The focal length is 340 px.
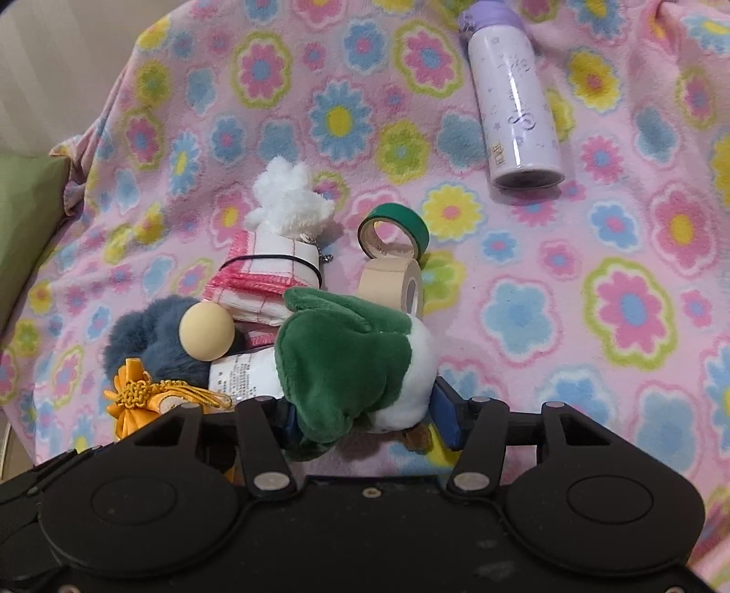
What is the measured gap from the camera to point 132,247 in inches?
13.34

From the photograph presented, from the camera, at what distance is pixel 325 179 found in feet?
1.024

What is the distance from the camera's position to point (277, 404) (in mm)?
105

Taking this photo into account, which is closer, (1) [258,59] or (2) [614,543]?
(2) [614,543]

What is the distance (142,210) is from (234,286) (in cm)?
27.0

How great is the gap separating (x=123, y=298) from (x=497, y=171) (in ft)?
1.319

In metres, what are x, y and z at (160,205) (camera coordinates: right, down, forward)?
(-0.248, -0.110, 0.328)

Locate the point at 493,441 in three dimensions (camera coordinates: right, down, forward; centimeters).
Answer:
(2.7, 3.2, 7.0)

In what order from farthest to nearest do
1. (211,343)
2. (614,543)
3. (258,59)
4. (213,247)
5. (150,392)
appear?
(213,247) > (258,59) > (211,343) > (150,392) > (614,543)

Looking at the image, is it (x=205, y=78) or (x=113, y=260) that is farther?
(x=113, y=260)

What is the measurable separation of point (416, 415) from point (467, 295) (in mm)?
111

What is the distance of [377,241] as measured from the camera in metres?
0.251

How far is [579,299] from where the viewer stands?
184 mm

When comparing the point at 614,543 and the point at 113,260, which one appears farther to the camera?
the point at 113,260

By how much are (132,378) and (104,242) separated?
1.089ft

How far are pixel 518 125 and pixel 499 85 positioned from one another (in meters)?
0.043

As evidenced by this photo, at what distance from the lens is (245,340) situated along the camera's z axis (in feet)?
0.708

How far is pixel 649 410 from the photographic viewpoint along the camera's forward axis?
129mm

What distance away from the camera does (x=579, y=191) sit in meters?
0.236

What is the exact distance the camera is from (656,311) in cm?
15.8

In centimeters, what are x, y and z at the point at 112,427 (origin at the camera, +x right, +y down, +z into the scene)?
(-22.3, 10.8, 21.2)

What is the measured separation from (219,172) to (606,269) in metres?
0.360

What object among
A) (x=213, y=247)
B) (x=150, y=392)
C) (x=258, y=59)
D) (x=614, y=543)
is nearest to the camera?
(x=614, y=543)
